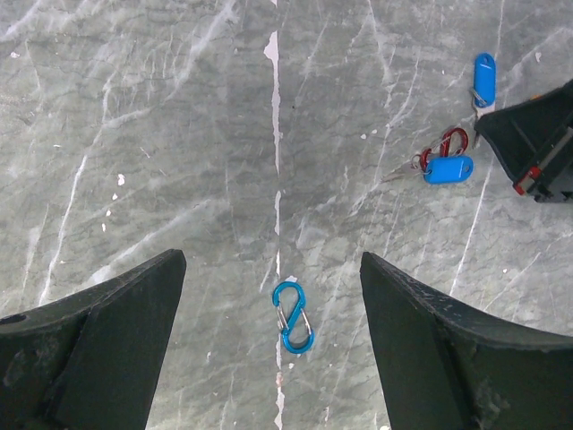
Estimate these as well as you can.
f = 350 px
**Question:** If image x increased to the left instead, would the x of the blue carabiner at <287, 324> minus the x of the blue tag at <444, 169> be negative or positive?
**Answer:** positive

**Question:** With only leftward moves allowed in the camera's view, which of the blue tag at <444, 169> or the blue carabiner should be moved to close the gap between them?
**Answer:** the blue tag

